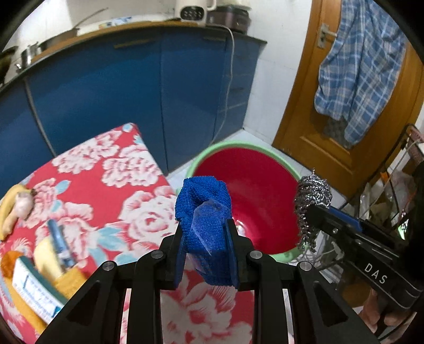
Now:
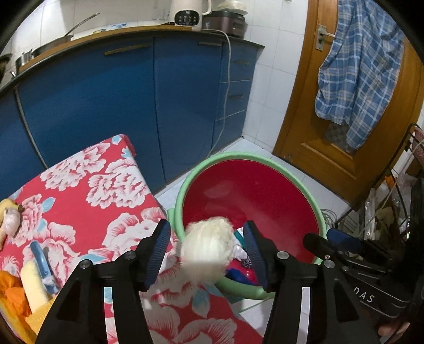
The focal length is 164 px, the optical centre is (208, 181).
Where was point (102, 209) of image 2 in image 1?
[118, 188]
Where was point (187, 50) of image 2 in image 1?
[192, 45]
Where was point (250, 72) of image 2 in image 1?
[252, 67]
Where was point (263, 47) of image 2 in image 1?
[265, 42]
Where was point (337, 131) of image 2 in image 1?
[335, 126]
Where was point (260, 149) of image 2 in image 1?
[260, 141]
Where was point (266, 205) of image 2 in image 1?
[264, 191]
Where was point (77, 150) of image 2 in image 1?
[86, 138]
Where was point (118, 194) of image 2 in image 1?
[132, 174]
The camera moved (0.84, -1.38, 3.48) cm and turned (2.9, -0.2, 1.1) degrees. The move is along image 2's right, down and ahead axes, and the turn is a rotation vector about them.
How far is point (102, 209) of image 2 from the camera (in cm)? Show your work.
In image 1: (118, 188)
Lens distortion: too large to triangulate
Estimated depth ≈ 18.8 cm
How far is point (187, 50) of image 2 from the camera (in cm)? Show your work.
In image 1: (192, 45)
Lens distortion: too large to triangulate
Estimated depth ≈ 49.0 cm
